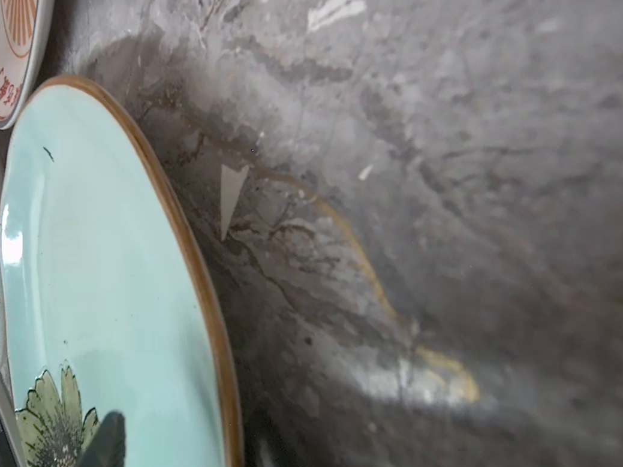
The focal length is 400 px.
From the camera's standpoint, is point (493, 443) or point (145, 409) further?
point (145, 409)

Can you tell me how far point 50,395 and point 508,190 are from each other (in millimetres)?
205

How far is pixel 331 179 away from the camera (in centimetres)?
8.6

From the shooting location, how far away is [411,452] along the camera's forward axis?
0.082 meters

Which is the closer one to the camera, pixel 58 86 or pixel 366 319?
pixel 366 319

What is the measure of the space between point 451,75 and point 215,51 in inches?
2.32

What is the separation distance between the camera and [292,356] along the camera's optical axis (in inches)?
3.80

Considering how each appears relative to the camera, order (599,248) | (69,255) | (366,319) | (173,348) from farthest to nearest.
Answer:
(69,255), (173,348), (366,319), (599,248)

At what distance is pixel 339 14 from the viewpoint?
81 millimetres

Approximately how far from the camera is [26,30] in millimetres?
179

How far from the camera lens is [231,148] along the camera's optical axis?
0.334 ft

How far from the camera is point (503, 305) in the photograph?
0.071m

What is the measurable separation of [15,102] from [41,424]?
16.1 centimetres

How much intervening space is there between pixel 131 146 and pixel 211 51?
0.033 m

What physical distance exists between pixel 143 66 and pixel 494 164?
10.6cm

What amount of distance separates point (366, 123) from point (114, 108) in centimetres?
6.3

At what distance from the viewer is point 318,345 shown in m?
0.092

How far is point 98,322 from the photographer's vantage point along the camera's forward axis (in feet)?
0.474

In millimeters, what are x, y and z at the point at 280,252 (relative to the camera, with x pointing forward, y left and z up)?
(96, 8, -4)

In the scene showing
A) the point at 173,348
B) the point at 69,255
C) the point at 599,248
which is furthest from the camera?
the point at 69,255

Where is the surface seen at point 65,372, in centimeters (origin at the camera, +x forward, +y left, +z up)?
(16.9, 11.4, -6.3)

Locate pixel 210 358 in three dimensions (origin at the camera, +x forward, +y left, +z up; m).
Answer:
(0.080, 0.020, -0.024)

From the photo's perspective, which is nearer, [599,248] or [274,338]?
[599,248]
